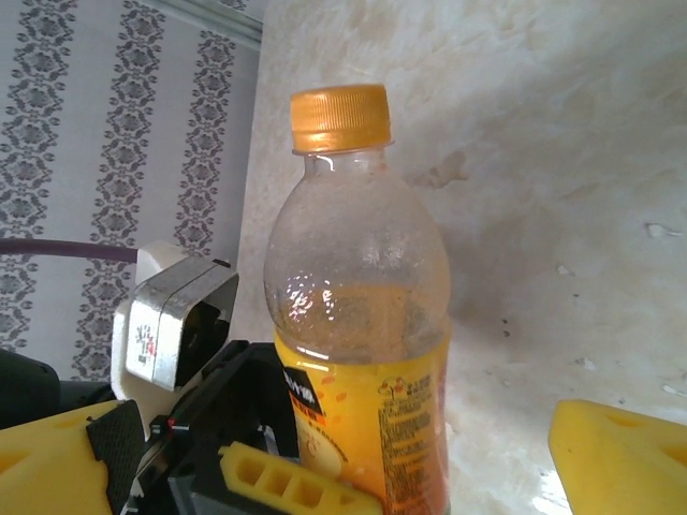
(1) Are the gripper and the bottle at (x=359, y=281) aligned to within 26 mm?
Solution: Yes
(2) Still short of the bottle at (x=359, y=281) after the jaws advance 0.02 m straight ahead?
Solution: Yes
